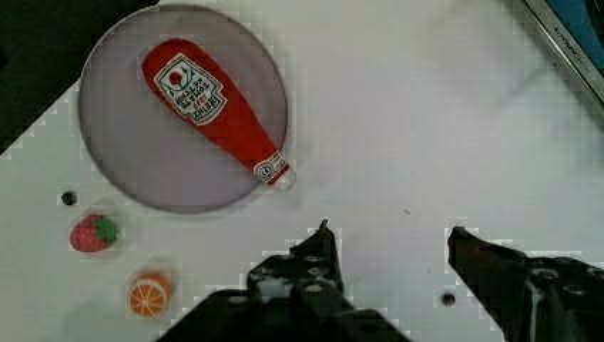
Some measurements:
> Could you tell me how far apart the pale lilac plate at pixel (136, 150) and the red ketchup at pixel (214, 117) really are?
about 10.6 cm
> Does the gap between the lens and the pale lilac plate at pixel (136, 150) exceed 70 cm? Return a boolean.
false
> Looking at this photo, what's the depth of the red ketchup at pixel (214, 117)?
about 48.9 cm
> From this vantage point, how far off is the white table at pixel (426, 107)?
about 54.0 cm
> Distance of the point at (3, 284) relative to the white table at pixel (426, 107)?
about 54.8 cm
